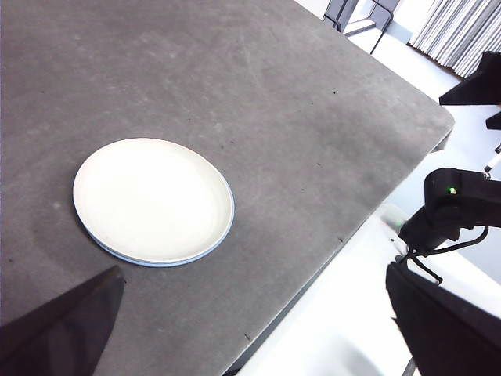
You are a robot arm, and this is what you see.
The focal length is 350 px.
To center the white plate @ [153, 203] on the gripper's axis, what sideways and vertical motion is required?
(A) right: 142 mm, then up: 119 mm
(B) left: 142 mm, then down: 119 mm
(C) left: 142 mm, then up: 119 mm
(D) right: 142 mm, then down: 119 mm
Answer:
B
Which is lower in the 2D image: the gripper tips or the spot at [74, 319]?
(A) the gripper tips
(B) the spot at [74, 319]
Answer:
B
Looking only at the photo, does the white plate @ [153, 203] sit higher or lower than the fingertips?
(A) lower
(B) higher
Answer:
B
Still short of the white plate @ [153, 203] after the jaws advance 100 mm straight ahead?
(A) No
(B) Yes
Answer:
B
